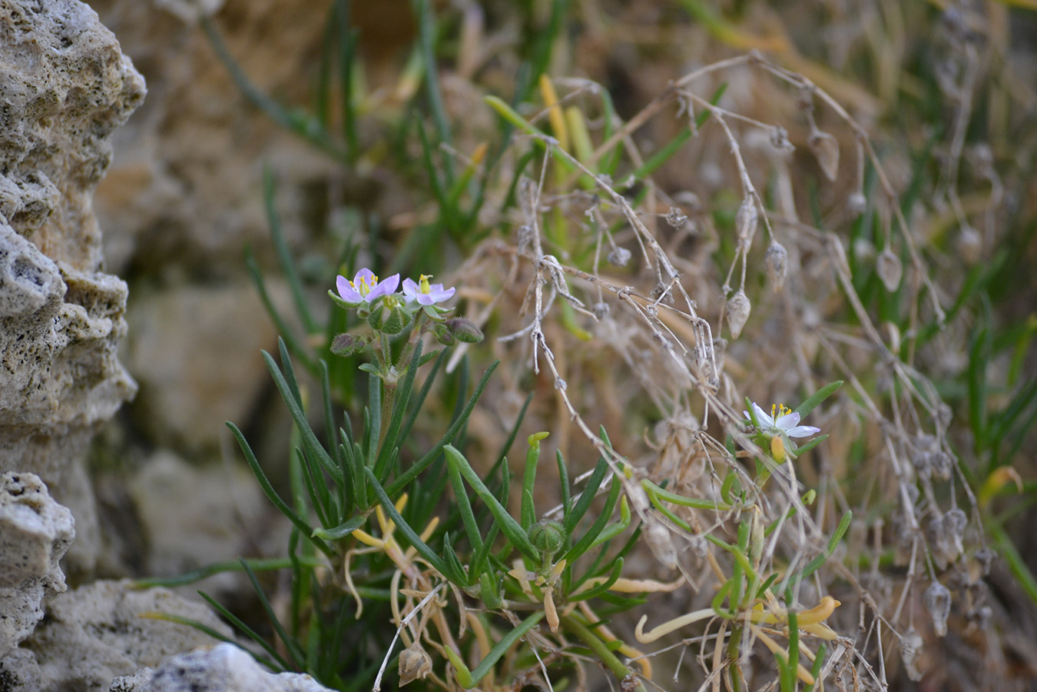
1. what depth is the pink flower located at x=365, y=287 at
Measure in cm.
Approx. 15.2 cm.
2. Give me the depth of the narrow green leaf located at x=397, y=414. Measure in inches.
Approx. 6.0 in.
